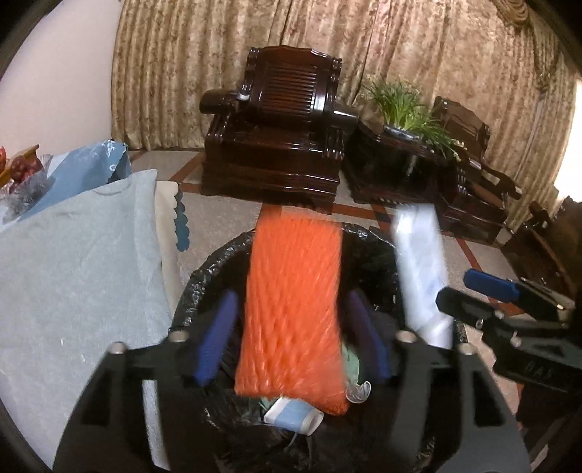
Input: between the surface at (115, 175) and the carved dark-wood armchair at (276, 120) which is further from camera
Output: That's the carved dark-wood armchair at (276, 120).
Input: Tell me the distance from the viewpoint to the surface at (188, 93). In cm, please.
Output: Maybe 154.7 cm.
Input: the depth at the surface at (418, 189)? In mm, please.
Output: 1489 mm, roughly.
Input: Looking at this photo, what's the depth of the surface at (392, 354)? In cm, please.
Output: About 7.0 cm.
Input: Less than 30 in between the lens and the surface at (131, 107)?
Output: No.
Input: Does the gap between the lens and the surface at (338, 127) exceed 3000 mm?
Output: No.
